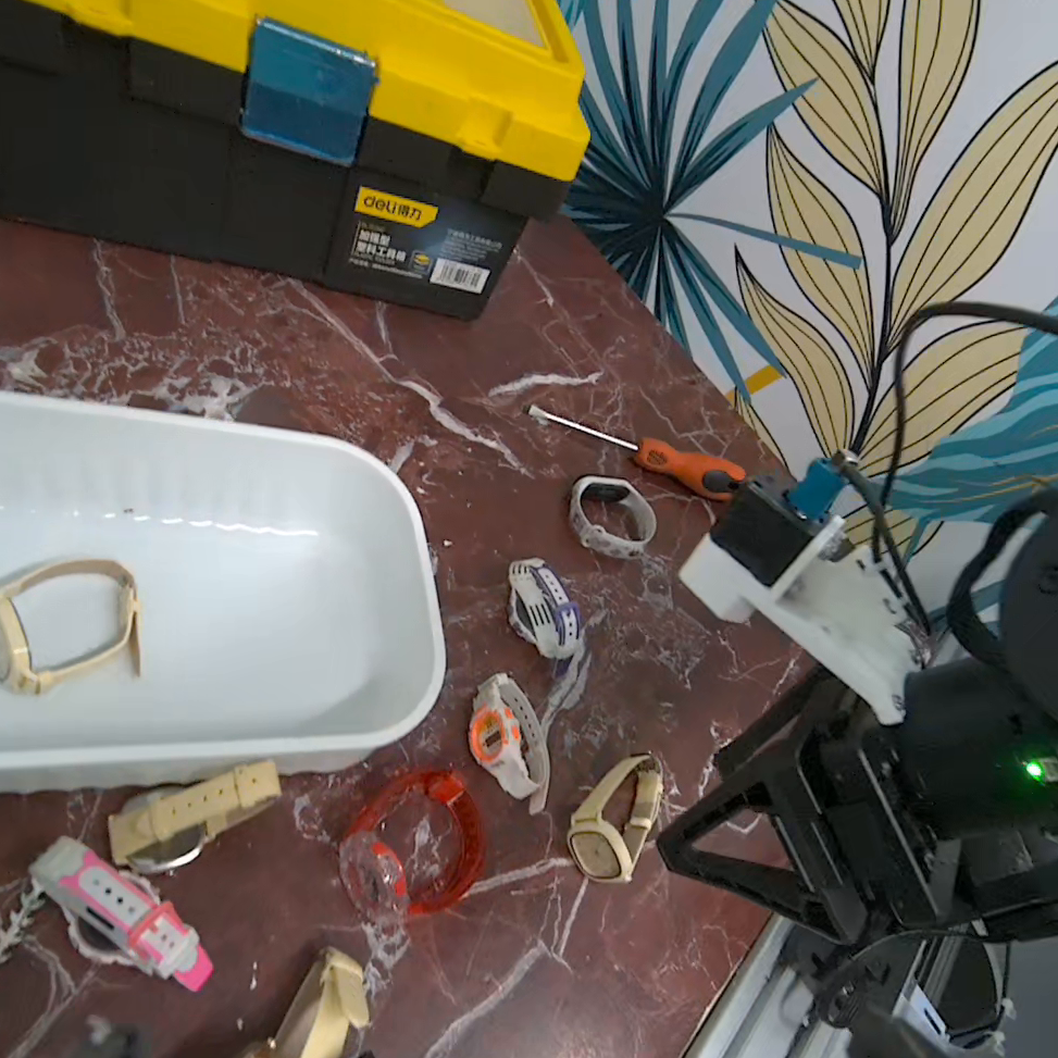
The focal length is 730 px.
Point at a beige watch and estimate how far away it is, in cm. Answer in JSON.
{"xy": [4, 633], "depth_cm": 30.8}
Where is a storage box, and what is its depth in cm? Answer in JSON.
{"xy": [331, 135], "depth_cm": 42.6}
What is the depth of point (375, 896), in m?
0.336
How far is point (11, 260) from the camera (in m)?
0.434
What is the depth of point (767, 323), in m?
0.697
